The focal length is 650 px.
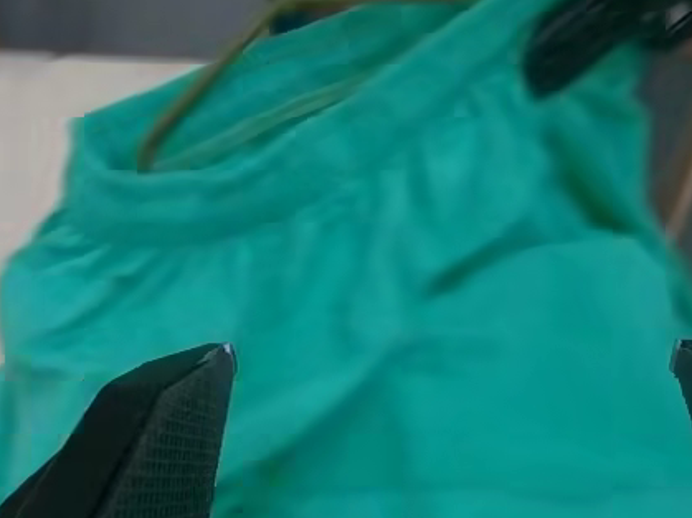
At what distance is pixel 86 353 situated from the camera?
0.709 feet

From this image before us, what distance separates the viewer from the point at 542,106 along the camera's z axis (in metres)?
0.26

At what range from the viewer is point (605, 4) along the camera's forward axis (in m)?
0.26

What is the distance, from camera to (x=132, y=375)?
0.09 meters

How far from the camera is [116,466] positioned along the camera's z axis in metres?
0.07

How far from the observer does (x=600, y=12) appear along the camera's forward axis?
25.6cm

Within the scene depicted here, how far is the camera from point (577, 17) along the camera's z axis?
254 mm

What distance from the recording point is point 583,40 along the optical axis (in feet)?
0.84
